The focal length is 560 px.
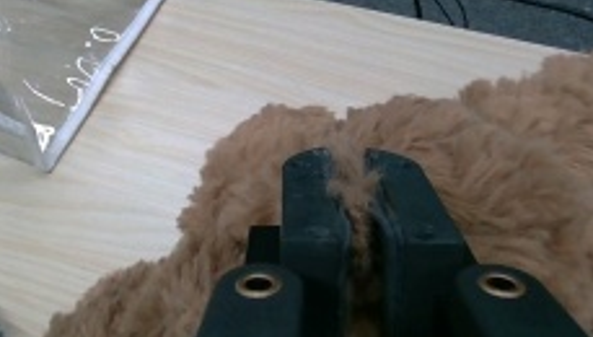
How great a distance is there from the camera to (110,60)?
0.45 meters

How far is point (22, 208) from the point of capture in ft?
1.28

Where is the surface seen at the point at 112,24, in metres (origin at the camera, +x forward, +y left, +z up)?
(0.474, 0.156, 0.122)

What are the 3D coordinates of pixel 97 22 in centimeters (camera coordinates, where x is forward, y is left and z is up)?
(47.8, 17.0, 12.5)

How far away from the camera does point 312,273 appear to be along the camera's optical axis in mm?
82

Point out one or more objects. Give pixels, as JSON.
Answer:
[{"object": "bear", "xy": [552, 133]}]

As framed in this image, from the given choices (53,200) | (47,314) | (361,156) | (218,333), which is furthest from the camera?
(53,200)

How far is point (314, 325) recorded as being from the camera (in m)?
0.08

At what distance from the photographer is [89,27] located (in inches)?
18.73

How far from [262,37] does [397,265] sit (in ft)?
1.31

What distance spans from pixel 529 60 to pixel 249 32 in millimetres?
221

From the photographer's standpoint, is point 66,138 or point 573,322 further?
point 66,138

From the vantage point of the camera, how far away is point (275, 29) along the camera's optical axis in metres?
0.46

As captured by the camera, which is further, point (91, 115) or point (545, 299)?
point (91, 115)

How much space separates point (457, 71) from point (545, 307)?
0.38 metres

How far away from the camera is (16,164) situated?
0.41 meters

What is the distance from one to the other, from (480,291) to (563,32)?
1.36 metres

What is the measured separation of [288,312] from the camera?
0.07 meters
